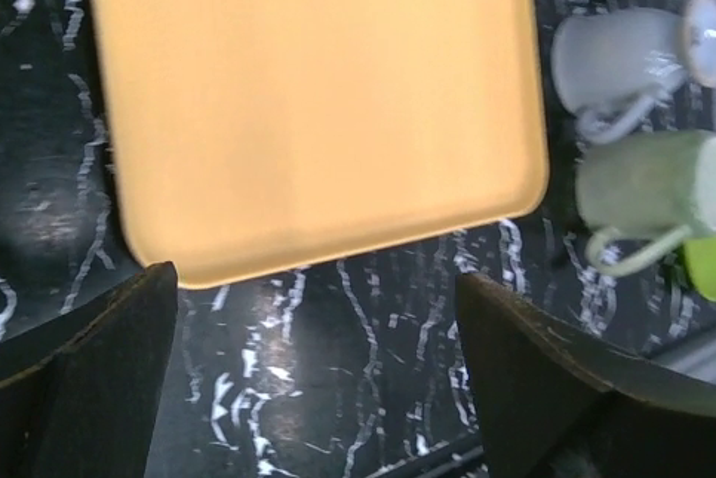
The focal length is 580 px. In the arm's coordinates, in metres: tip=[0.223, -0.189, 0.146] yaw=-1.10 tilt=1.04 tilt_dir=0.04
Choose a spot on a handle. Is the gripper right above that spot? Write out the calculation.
Handle: pixel (593, 128)
Going straight down, the gripper lands at: (147, 255)
Error right in the image ≈ 0.347 m
Error up in the image ≈ 0.095 m
Image right, in the arm's axes = (cos(yaw), sin(yaw)) = (cos(-1.10), sin(-1.10)) = (0.454, -0.891)
Image up, in the arm's axes = (-sin(yaw), cos(yaw)) = (0.891, 0.454)
Move = error right × image right + error up × image up = 0.347 × (0.454, -0.891) + 0.095 × (0.891, 0.454) = (0.242, -0.266) m
Target = tip + move = (0.223, -0.189) + (0.242, -0.266) = (0.465, -0.455) m
Length of the move = √(0.242² + (-0.266)²) = 0.360 m
Lined up (within 0.02 m)? 0.360 ≥ 0.02, so no
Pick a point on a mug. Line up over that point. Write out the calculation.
Mug: pixel (661, 187)
Going straight down, the gripper lands at: (147, 255)
Error right in the image ≈ 0.359 m
Error up in the image ≈ 0.047 m
Image right, in the arm's axes = (cos(yaw), sin(yaw)) = (cos(-1.10), sin(-1.10)) = (0.454, -0.891)
Image up, in the arm's axes = (-sin(yaw), cos(yaw)) = (0.891, 0.454)
Move = error right × image right + error up × image up = 0.359 × (0.454, -0.891) + 0.047 × (0.891, 0.454) = (0.205, -0.299) m
Target = tip + move = (0.223, -0.189) + (0.205, -0.299) = (0.428, -0.488) m
Length of the move = √(0.205² + (-0.299)²) = 0.363 m
Lined up before moving (within 0.02 m)? 0.363 ≥ 0.02, so no
